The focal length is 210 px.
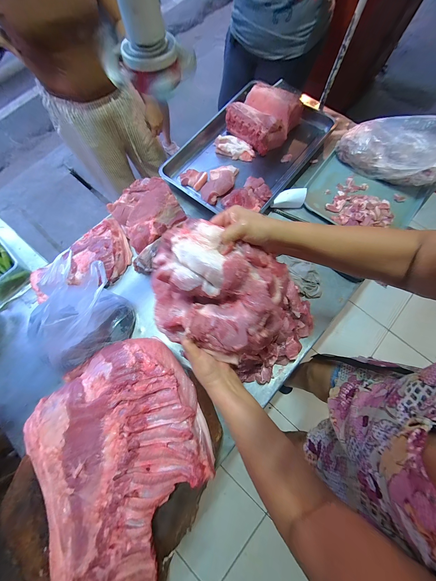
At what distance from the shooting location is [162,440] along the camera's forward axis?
1.341ft

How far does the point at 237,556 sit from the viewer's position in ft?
3.23

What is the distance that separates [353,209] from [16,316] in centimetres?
110.0

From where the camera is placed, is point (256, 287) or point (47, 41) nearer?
point (256, 287)

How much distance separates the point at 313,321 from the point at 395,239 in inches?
13.66

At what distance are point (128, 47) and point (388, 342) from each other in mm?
1633

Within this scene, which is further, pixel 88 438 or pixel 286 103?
pixel 286 103

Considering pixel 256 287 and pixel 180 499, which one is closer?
pixel 256 287

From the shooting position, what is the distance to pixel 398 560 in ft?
0.58

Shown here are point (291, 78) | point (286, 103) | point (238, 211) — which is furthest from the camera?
point (291, 78)

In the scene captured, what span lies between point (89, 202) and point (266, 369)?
71.73 inches

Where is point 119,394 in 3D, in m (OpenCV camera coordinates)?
(-0.207, 0.219, 0.433)

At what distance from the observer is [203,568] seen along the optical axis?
0.94 m

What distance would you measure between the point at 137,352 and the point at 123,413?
12.1 centimetres

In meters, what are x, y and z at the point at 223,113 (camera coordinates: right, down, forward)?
(0.021, -0.657, 0.764)

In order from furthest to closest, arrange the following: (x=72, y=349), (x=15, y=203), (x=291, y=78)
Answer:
(x=15, y=203) > (x=291, y=78) > (x=72, y=349)

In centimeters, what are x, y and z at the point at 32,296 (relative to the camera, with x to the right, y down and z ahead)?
(-57.2, 1.9, 63.5)

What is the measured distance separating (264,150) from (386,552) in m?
0.93

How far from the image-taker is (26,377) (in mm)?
582

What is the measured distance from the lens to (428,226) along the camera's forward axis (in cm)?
166.0

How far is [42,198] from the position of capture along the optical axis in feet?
5.49

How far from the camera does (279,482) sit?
271 millimetres

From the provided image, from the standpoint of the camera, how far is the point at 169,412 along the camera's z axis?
1.391 ft
